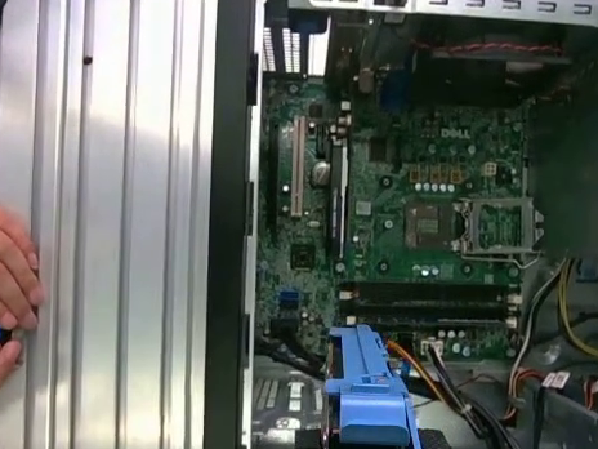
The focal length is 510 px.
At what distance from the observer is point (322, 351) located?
44.2cm

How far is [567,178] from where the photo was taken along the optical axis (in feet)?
1.272

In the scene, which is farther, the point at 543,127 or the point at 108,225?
the point at 108,225

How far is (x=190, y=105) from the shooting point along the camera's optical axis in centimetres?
48.0

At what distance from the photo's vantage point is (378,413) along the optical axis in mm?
127

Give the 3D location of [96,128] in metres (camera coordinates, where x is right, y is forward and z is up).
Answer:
(-0.183, 0.480, 0.086)

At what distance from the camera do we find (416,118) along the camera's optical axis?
0.458 m

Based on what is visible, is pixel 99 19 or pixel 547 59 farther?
pixel 99 19

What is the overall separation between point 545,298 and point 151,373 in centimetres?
36.5

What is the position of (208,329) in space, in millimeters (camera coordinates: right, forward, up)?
(-51, 290, -60)

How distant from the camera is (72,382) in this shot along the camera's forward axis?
1.529ft

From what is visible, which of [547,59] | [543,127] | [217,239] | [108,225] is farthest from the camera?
[108,225]

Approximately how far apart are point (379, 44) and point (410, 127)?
0.103 meters

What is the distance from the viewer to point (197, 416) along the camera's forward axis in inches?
18.10

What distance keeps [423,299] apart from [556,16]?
23.9cm

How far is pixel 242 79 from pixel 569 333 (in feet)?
1.090

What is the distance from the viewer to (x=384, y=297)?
17.26 inches

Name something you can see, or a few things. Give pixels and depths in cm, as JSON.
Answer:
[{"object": "board", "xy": [427, 199], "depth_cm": 45.3}]
